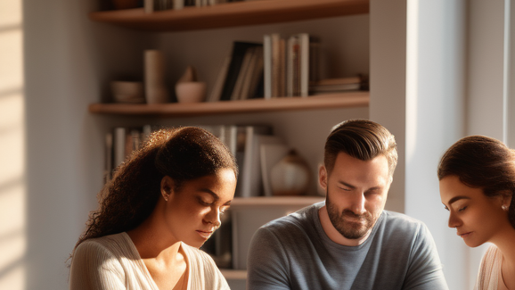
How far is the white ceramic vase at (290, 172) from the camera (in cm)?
324.0
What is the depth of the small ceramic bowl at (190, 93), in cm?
345.5
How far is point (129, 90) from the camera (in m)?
3.537
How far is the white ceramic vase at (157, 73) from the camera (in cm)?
354.3
